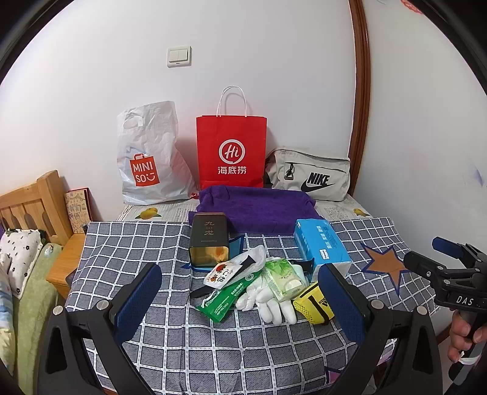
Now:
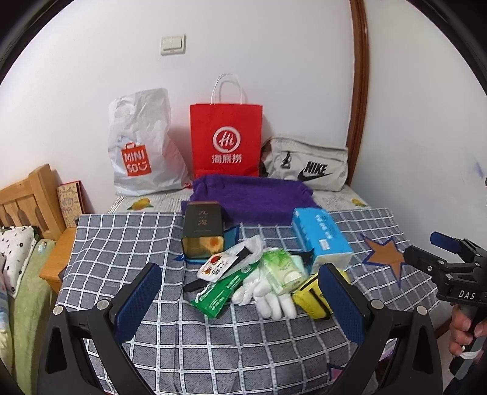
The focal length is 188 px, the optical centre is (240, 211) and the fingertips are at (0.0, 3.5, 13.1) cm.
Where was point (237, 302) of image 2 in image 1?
[241, 307]
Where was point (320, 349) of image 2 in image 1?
[318, 353]
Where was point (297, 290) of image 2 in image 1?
[297, 297]
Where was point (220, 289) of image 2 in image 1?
[225, 295]
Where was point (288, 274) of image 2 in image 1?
[288, 282]
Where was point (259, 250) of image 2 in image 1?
[262, 259]
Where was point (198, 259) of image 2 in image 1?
[205, 267]
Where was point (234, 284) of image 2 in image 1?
[238, 291]
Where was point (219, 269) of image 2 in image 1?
[224, 277]
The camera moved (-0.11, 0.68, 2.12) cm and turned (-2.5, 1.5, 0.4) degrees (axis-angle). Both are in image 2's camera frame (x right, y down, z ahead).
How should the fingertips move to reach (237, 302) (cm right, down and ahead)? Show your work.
In image 1: (241, 307)
Lens distortion: small
With the camera's turn undone = (241, 307) rotated by (2.5, -1.5, -0.4) degrees = (237, 297)
Parallax in y = 297 - 302 = -5 px, too small to triangulate
Estimated depth ≈ 27.1 cm
Right of the camera ≈ -0.4 cm
Down from the camera ≈ 14.4 cm
Offset = (right, down, depth) - fingertips = (-0.4, 14.4, 27.1) - (0.0, 3.5, 13.1) = (-0.4, 10.9, 14.0) cm
Between the fingers? no
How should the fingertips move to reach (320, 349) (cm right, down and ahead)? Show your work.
In image 1: (318, 353)
Lens distortion: too large to triangulate
Estimated depth ≈ 20.4 cm
Right of the camera ≈ 12.1 cm
Down from the camera ≈ 20.8 cm
Offset = (right, down, depth) - fingertips = (12.1, 20.8, 20.4) - (0.0, 3.5, 13.1) = (12.1, 17.3, 7.3) cm
Between the fingers? no
